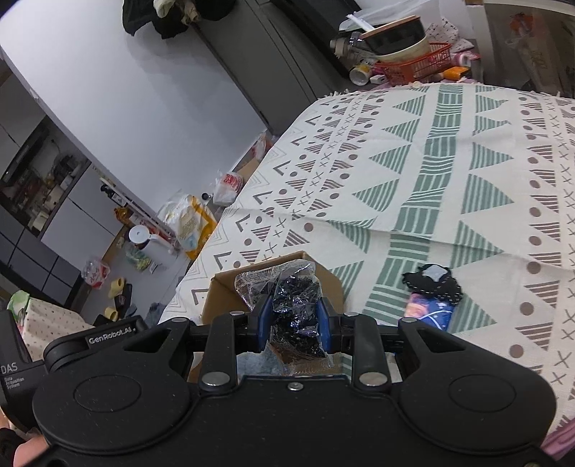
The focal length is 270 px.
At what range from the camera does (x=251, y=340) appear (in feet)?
0.301

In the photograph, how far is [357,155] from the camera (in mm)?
470

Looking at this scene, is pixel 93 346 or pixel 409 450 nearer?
pixel 409 450

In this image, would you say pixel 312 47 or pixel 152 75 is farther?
pixel 152 75

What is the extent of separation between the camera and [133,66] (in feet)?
3.205

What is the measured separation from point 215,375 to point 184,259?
1477mm

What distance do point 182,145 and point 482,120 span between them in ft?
4.498

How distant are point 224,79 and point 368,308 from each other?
159.1cm

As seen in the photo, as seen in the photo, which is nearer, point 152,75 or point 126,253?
point 152,75

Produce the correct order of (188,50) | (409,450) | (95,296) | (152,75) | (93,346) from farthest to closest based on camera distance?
1. (95,296)
2. (188,50)
3. (152,75)
4. (93,346)
5. (409,450)

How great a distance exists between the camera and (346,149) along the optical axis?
0.488 m

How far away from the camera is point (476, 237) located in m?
0.261

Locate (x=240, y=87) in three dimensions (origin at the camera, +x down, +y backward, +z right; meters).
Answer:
(-0.936, -1.476, -0.340)

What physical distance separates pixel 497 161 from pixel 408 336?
36.2 centimetres

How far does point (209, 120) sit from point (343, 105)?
1.063 m

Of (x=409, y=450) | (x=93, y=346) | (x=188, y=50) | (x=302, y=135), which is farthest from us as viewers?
(x=188, y=50)

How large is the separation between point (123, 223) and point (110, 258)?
36.2 cm

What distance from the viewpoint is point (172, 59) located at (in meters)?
1.116

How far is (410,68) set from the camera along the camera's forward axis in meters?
0.485

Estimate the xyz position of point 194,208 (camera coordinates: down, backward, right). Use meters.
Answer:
(-0.140, -1.248, -0.491)

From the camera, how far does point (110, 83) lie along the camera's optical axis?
0.923 metres

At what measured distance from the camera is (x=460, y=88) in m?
0.424

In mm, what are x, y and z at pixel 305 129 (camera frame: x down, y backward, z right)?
(-259, -613, 25)
